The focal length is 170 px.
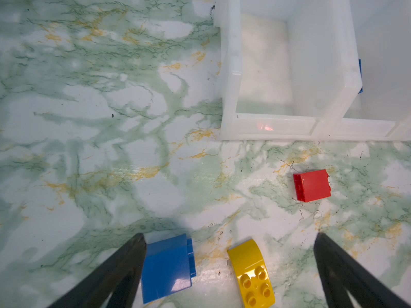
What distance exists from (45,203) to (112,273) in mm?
148

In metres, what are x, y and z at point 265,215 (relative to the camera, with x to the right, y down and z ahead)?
(0.073, 0.068, 0.204)

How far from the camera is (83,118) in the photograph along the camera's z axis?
192 millimetres

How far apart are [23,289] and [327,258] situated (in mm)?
237

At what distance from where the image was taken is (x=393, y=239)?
220 millimetres

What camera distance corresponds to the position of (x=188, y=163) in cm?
20.0

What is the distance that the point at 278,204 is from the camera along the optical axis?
0.206 m

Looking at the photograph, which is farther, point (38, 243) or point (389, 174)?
point (389, 174)

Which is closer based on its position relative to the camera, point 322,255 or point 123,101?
point 322,255

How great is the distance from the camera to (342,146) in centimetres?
22.5

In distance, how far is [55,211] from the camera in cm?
18.3

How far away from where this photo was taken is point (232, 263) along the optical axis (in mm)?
181

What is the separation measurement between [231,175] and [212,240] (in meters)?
0.069

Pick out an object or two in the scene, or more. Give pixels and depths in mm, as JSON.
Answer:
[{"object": "red lego", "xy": [312, 185], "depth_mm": 197}, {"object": "yellow lego", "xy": [252, 272], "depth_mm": 176}, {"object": "blue lego", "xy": [167, 267], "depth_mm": 158}]

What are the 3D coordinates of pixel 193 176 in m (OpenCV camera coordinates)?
(-0.012, 0.023, 0.199)

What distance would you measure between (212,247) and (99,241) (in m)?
0.110

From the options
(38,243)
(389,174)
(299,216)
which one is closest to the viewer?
(38,243)

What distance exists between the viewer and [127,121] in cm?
19.7
